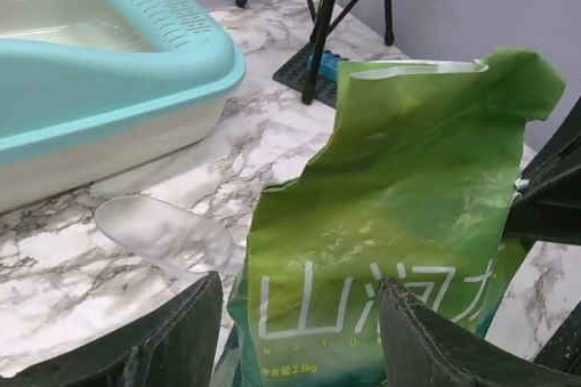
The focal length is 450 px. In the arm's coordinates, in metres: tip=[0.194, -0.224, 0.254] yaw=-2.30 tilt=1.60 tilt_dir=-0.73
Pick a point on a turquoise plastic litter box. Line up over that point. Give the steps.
Turquoise plastic litter box: pixel (90, 70)
Spot straight below the gripper: (279, 339)
Error right in the picture ≈ -0.160 m
Error up in the picture ≈ 0.257 m
Picture right, in the arm's axes = (cos(yaw), sin(yaw)) = (cos(-2.30), sin(-2.30)) = (-0.666, -0.746)
Picture up, in the arm's axes = (-sin(yaw), cos(yaw)) = (0.746, -0.666)
Move = error right * picture right + error up * picture up = -0.160 * (-0.666, -0.746) + 0.257 * (0.746, -0.666) = (0.298, -0.052) m
Goal = tip + move = (0.194, -0.224) + (0.298, -0.052) = (0.492, -0.276) m
Length of the move = sqrt(0.298^2 + (-0.052)^2) = 0.303 m
Already lined up (within 0.02 m)? 0.303 >= 0.02, so no
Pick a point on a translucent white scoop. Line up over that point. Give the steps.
Translucent white scoop: pixel (176, 239)
Spot straight below the gripper: (279, 339)
Error right in the picture ≈ -0.079 m
Error up in the picture ≈ 0.202 m
Picture right, in the arm's axes = (cos(yaw), sin(yaw)) = (cos(-2.30), sin(-2.30)) = (-0.666, -0.746)
Picture up, in the arm's axes = (-sin(yaw), cos(yaw)) = (0.746, -0.666)
Move = error right * picture right + error up * picture up = -0.079 * (-0.666, -0.746) + 0.202 * (0.746, -0.666) = (0.203, -0.076) m
Goal = tip + move = (0.194, -0.224) + (0.203, -0.076) = (0.397, -0.300) m
Length of the move = sqrt(0.203^2 + (-0.076)^2) = 0.217 m
Already lined up (within 0.02 m)? 0.217 >= 0.02, so no
